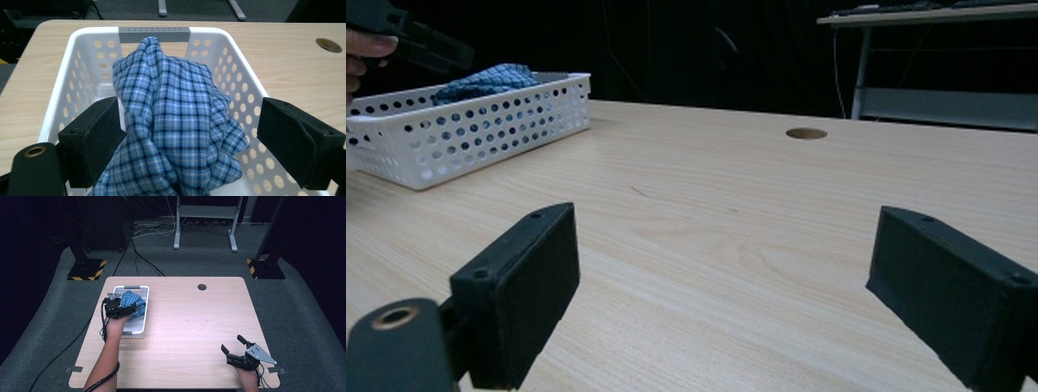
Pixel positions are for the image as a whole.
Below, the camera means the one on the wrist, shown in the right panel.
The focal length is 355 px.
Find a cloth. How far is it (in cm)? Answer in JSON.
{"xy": [490, 80], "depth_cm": 43.1}
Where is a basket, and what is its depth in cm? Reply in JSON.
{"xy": [468, 139], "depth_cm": 36.5}
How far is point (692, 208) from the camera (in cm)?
28.1
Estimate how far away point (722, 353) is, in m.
0.158
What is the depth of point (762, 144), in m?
0.409
